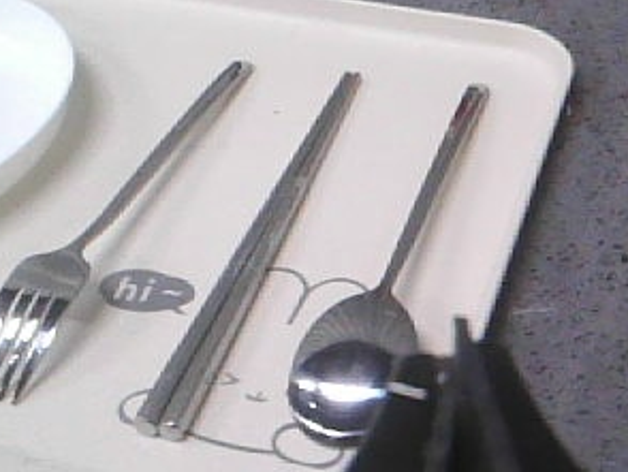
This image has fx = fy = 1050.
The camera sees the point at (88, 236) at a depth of 36 centimetres.
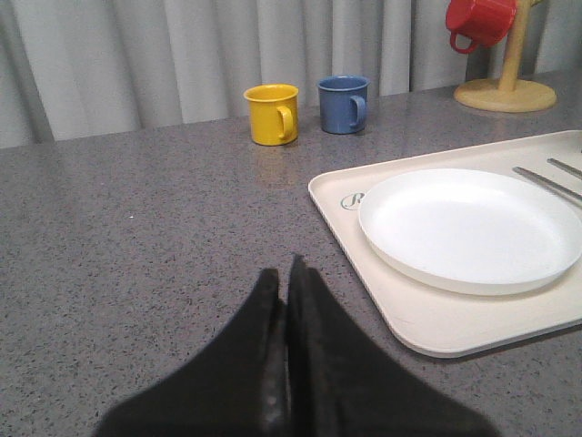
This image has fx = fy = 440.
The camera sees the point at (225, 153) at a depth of 62 centimetres.
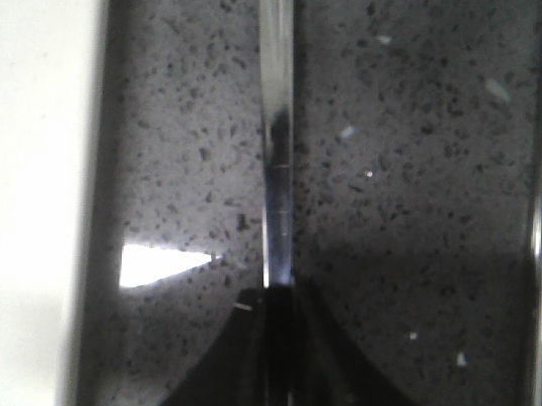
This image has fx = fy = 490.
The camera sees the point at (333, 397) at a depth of 7 centimetres.
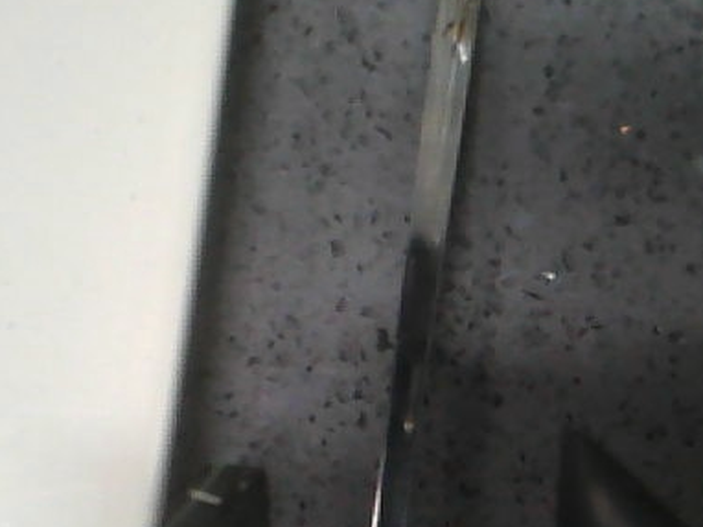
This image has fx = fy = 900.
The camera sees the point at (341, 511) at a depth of 17 centimetres.
